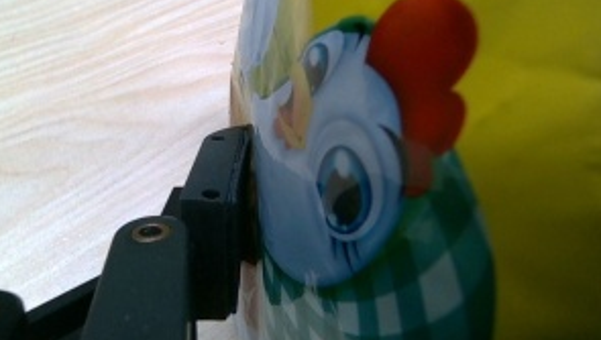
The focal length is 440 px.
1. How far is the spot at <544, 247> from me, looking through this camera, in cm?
4.8 centimetres.
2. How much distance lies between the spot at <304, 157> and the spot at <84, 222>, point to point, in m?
0.112 metres.
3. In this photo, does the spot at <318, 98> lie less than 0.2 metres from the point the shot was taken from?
Yes.
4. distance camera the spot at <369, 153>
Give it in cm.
6.1 centimetres.
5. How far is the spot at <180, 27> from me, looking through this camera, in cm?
21.9 centimetres.
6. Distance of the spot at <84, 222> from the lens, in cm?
15.2 centimetres.
